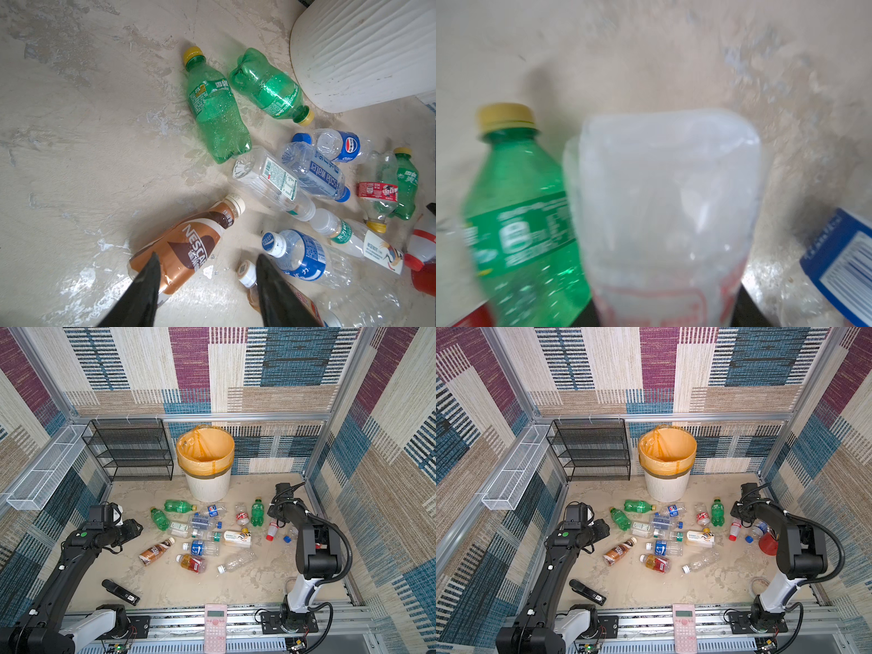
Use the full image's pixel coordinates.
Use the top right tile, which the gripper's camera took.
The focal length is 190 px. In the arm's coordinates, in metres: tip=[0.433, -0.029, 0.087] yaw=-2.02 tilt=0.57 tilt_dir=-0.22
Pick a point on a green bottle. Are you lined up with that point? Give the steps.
Green bottle: at (522, 209)
Where the gripper would land: (680, 231)
Error right in the image ≈ -0.082 m
Error up in the image ≈ 0.025 m
Image right, in the arm's axes = (cos(yaw), sin(yaw)) = (cos(-2.02), sin(-2.02)) = (-0.434, -0.901)
Image up, in the arm's axes = (-sin(yaw), cos(yaw)) = (0.901, -0.434)
Move = error right × image right + error up × image up = -0.082 × (-0.434, -0.901) + 0.025 × (0.901, -0.434) = (0.058, 0.063) m
New position = tip + move = (0.433, -0.029) + (0.058, 0.063) = (0.491, 0.034) m
Distance to move = √(0.058² + 0.063²) = 0.086 m
Lined up (within 0.02 m)? 0.086 ≥ 0.02, so no
